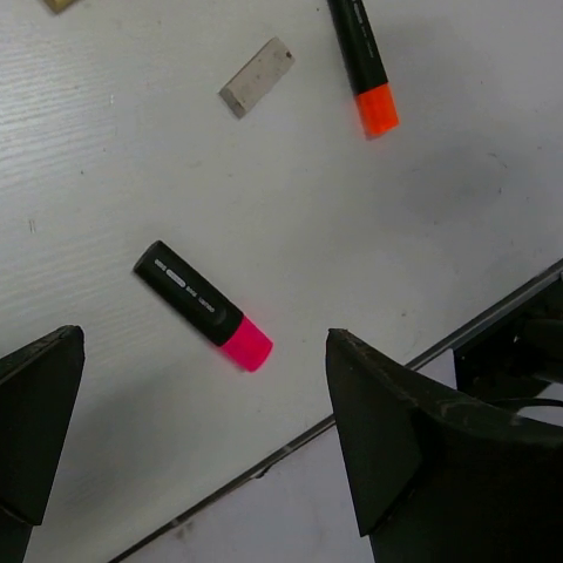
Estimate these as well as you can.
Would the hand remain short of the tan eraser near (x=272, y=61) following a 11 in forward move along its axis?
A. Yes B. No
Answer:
B
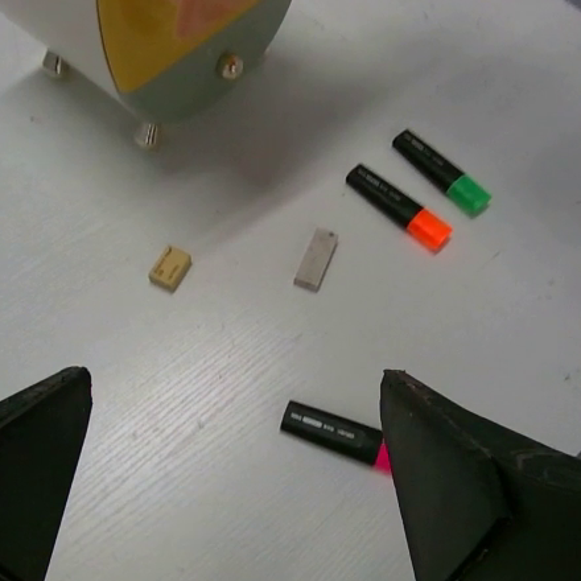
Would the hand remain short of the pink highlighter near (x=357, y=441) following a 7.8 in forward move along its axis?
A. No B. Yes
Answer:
A
